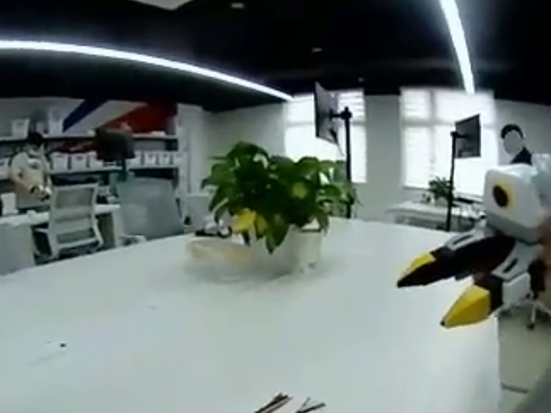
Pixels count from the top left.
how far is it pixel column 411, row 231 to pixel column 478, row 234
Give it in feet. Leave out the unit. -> 4.9
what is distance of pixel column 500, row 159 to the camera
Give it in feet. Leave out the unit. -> 16.1
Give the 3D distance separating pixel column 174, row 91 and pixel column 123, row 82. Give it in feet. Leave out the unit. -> 3.4
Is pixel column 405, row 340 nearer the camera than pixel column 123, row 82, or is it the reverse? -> pixel column 405, row 340
